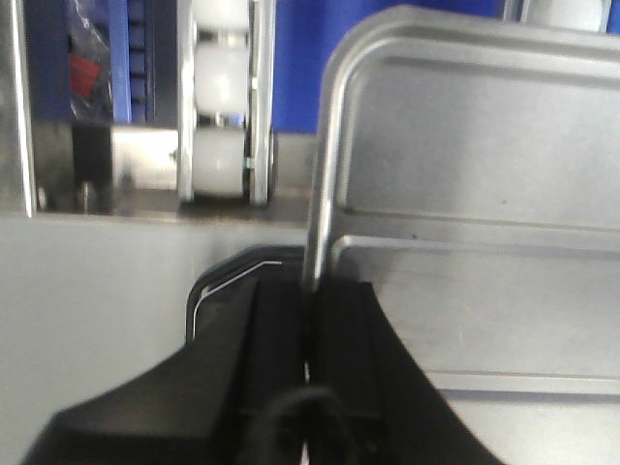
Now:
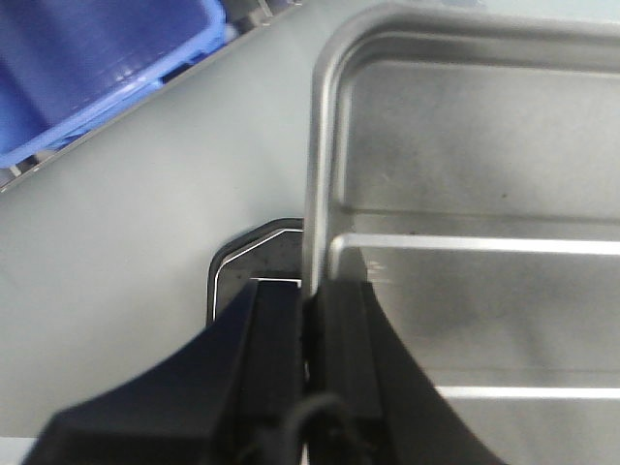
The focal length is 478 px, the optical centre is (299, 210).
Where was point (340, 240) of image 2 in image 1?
moved
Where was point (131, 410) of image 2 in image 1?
on the gripper
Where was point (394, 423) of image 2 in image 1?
on the gripper
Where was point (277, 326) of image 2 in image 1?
on the gripper
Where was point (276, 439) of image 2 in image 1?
on the gripper
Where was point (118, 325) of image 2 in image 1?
[96, 371]
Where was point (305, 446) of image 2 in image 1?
on the gripper
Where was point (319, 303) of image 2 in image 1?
on the gripper
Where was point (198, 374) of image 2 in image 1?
on the gripper
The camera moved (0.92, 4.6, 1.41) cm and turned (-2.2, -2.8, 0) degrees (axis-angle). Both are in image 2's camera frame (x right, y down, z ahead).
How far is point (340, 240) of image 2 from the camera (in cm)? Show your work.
Same point in image 1: it moved, so can't triangulate
Depth: about 12.6 cm
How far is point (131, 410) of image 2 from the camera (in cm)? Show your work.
Same point in image 1: it moves with the camera, so can't triangulate
Depth: about 6.0 cm
